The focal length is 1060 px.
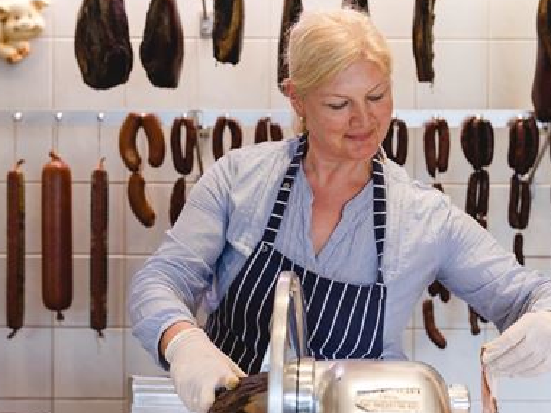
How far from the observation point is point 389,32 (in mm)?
4083

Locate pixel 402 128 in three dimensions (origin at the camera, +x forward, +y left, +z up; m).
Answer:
(3.61, -0.43, 0.27)

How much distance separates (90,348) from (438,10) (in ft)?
6.13

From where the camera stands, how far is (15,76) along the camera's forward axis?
4035 mm

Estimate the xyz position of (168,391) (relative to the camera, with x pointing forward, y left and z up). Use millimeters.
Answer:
(1871, 188, -327)

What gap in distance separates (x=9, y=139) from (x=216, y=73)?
84cm

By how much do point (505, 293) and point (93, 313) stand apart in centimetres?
159

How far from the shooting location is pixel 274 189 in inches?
108

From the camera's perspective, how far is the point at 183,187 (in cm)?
362

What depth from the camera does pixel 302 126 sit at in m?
2.89

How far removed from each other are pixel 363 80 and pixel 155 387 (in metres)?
1.01

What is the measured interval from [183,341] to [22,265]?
1.64 m

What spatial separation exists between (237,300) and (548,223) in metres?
1.77

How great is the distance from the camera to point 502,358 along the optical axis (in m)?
2.23

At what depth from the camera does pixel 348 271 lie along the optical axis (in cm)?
267

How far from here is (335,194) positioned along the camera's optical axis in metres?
2.74

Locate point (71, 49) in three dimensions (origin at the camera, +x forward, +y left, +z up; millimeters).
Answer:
(4043, 783, 602)

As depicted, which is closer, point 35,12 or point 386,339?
point 386,339

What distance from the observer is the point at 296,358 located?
1.42 m

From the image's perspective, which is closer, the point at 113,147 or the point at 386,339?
the point at 386,339
